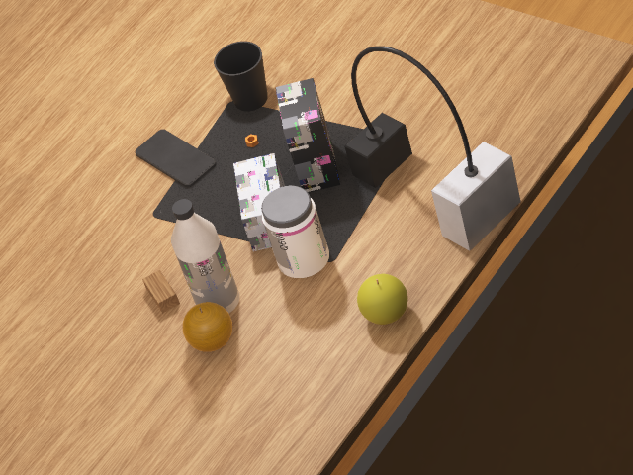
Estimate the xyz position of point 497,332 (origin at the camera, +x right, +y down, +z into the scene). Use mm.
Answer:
(245, 128, 2651)

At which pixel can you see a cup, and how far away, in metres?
(242, 74), 3.203 metres

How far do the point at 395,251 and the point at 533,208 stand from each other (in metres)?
1.101

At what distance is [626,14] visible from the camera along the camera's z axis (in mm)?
4378

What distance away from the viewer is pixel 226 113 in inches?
129.44

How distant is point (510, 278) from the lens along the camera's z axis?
103.71 inches

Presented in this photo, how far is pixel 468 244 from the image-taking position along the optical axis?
2.957 metres

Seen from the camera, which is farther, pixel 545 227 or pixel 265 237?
pixel 265 237

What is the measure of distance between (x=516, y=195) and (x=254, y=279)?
42.4 centimetres

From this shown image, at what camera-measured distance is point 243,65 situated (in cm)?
328.4

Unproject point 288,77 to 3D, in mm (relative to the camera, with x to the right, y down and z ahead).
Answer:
(-48, -271, 3316)

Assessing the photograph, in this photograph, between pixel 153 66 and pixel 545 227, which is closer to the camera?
pixel 545 227

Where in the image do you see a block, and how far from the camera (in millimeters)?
(161, 291), 3016 millimeters

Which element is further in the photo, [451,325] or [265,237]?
[451,325]

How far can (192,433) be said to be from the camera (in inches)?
112.21

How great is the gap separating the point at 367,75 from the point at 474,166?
1.357ft

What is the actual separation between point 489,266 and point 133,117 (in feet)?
3.141

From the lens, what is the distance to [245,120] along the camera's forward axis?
326.7cm

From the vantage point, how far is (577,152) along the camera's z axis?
4.129 metres
